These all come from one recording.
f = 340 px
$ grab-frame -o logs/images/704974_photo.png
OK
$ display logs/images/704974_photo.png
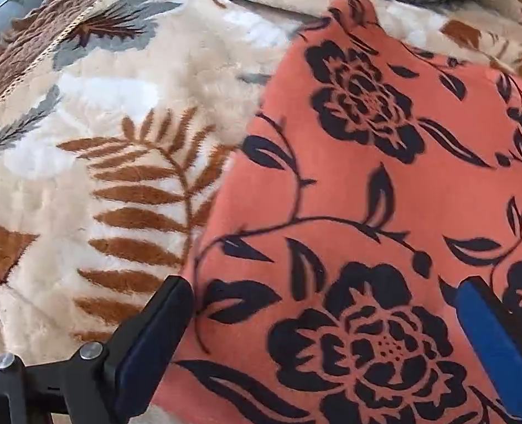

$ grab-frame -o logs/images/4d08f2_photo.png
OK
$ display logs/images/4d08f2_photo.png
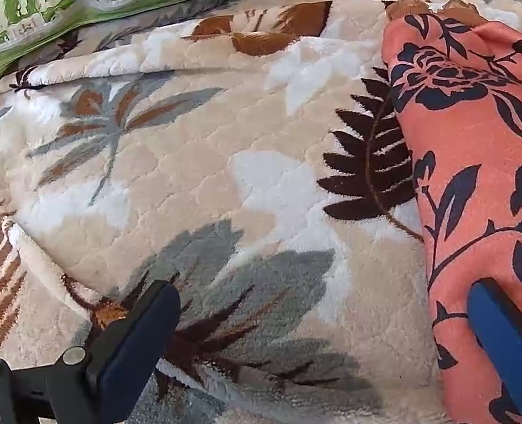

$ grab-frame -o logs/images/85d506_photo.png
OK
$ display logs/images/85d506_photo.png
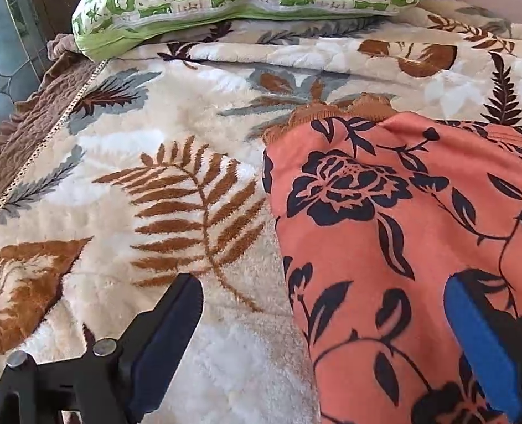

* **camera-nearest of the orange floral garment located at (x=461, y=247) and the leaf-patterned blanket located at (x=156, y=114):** orange floral garment
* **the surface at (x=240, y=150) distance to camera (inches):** 11.5
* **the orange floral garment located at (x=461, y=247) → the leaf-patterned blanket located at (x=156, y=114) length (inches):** 12.4
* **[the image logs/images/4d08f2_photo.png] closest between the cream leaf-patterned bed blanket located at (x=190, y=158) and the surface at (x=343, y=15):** cream leaf-patterned bed blanket located at (x=190, y=158)
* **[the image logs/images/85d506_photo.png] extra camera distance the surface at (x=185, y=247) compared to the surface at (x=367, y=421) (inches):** 5.1
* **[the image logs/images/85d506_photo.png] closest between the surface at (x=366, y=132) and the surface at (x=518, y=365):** surface at (x=518, y=365)
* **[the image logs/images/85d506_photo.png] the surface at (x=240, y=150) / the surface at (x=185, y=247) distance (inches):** 4.1
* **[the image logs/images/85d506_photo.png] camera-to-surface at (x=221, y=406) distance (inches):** 6.3
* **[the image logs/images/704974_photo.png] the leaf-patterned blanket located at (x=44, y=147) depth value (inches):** 8.2
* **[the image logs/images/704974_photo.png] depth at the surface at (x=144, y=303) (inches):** 6.0
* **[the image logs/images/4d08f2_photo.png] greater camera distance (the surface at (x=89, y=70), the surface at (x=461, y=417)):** surface at (x=89, y=70)
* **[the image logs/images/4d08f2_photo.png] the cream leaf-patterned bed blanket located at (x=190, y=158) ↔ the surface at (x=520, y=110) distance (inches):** 7.0
